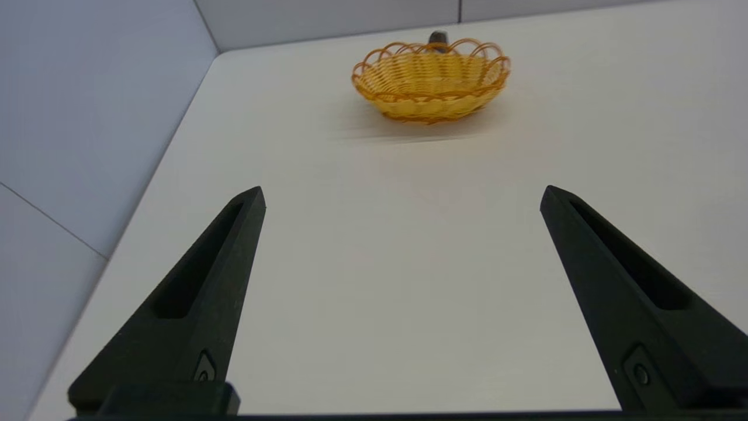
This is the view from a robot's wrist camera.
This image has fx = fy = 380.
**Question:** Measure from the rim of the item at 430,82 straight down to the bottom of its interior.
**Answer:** 4.0 centimetres

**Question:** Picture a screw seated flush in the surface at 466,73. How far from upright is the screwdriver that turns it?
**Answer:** 52°

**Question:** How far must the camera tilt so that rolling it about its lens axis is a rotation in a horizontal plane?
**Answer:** 40°

